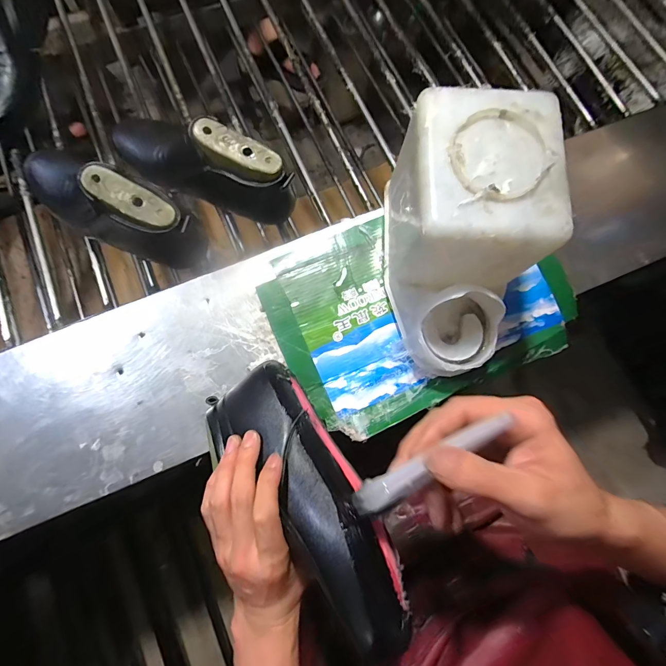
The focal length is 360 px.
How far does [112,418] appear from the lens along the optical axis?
0.423 metres

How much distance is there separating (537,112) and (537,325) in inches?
9.54

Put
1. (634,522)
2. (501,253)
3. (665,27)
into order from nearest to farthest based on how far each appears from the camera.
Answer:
(634,522)
(501,253)
(665,27)

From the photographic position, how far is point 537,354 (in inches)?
17.74

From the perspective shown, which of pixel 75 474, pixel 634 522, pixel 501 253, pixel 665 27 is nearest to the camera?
pixel 634 522

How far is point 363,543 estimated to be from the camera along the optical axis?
263 millimetres

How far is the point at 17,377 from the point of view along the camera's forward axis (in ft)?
1.433

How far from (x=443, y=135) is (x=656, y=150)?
83.9cm

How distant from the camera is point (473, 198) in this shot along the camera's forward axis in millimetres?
298

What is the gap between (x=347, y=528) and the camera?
263 millimetres

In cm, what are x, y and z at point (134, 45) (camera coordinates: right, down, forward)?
(-50.3, -72.7, 90.1)

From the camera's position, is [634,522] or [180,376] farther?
[180,376]

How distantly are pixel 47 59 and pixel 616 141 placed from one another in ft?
4.704

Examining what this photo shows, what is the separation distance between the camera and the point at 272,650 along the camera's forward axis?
0.311m

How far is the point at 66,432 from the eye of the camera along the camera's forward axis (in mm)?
419

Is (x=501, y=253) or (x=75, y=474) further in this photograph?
(x=75, y=474)

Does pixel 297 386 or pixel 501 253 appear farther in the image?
pixel 297 386

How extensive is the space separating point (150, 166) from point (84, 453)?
14.95 inches

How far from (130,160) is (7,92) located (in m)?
0.235

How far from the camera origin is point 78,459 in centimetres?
41.4

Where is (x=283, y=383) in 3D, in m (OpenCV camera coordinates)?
(-0.050, 0.051, 0.361)

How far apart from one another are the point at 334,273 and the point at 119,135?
0.378m

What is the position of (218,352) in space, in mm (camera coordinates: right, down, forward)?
(-142, 24, 442)
